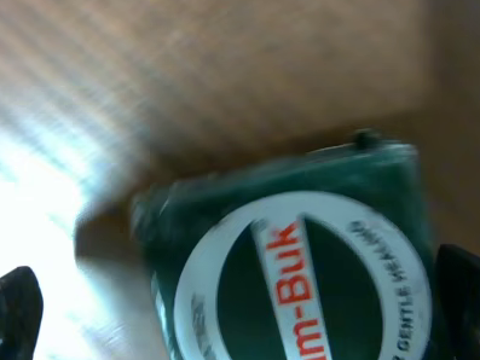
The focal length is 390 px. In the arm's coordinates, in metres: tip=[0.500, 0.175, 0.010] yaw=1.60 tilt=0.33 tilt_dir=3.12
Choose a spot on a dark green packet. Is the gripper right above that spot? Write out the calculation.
Dark green packet: at (288, 244)
Going straight down, the gripper lands at: (222, 290)
Offset right in the picture ≈ 0.013 m
Offset up in the picture ≈ 0.015 m
Picture right, in the arm's axes = (cos(yaw), sin(yaw)) = (cos(1.60), sin(1.60)) = (-0.029, 1.000)
Picture up, in the arm's axes = (-sin(yaw), cos(yaw)) = (-1.000, -0.029)
Move = offset right · picture right + offset up · picture up = 0.013 · (-0.029, 1.000) + 0.015 · (-1.000, -0.029) = (-0.015, 0.013) m
Goal = tip + move = (0.500, 0.175) + (-0.015, 0.013) = (0.485, 0.188) m
Length of the move = √((-0.015)² + 0.013²) = 0.01985 m
Lined up (within 0.02 m)? 0.01985 < 0.02, so yes
